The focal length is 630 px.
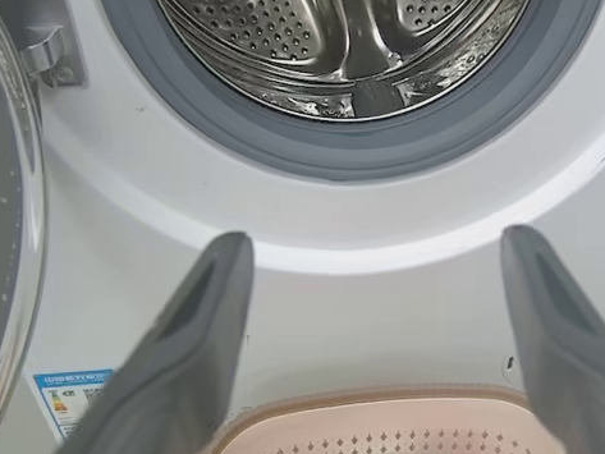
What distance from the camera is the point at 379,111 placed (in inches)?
19.59

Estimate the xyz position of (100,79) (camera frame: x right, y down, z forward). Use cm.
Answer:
(-13.5, -10.0, 44.9)

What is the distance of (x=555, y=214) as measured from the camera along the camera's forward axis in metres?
0.50

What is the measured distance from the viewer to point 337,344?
58.2 centimetres

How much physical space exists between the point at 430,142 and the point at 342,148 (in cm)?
6.9

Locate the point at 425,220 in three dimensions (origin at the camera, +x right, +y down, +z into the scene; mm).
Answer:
(103, -5, 519)

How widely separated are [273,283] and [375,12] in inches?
17.28

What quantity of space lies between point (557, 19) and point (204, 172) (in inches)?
11.17

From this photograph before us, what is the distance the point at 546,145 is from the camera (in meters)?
0.48

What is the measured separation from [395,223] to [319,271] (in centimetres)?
7.5

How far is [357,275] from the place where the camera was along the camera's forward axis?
530 mm

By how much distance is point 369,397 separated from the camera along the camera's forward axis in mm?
536

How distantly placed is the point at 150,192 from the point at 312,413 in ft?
0.73

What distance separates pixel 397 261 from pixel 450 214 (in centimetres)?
6.1

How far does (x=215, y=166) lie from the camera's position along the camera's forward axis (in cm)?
49.0

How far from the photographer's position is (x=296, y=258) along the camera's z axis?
1.736 feet

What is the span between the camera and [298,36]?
2.649ft

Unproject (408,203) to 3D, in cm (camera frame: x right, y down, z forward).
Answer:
(8.7, -1.9, 51.1)
